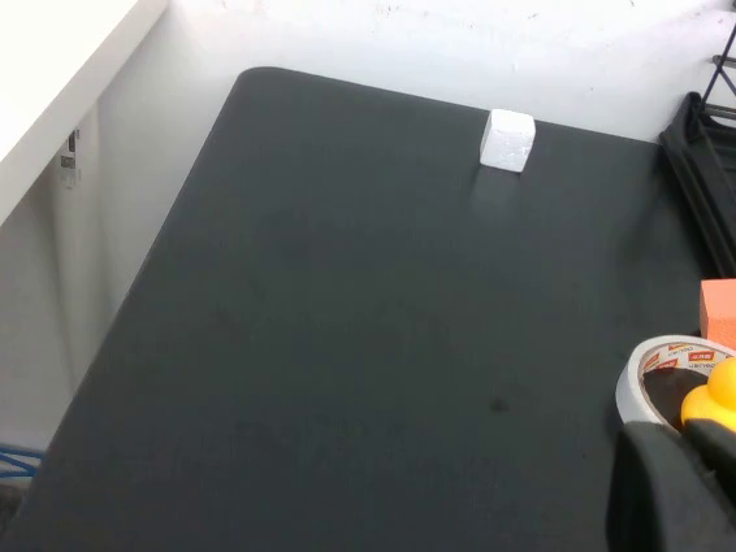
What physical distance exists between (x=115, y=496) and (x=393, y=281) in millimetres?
204

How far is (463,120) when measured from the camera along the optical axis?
0.65 meters

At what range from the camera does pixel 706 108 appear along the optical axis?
0.66 metres

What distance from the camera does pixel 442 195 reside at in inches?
21.59

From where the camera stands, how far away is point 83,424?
34.8 centimetres

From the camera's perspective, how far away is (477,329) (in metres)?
0.44

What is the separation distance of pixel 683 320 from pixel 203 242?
0.967 feet

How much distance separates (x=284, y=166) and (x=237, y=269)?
12.1cm

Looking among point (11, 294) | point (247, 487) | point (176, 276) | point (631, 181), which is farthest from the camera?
point (11, 294)

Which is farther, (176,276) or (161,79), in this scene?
(161,79)

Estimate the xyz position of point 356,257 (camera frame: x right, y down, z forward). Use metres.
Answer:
(-0.007, -0.011, 0.476)

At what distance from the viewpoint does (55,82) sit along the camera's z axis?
1.818 ft

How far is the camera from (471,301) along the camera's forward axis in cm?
46.1

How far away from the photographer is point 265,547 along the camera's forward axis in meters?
0.32

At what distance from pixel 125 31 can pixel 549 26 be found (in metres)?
0.34

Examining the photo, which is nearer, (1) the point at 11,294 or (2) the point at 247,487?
(2) the point at 247,487

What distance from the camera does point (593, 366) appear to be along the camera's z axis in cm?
43.6

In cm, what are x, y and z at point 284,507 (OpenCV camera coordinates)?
(-3.5, 9.8, 33.2)

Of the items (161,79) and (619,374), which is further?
(161,79)

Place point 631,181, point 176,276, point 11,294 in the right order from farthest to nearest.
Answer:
point 11,294, point 631,181, point 176,276

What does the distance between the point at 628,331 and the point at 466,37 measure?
12.26 inches

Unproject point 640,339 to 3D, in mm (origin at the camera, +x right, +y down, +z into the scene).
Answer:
(160, 37, 462)

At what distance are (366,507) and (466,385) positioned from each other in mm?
96
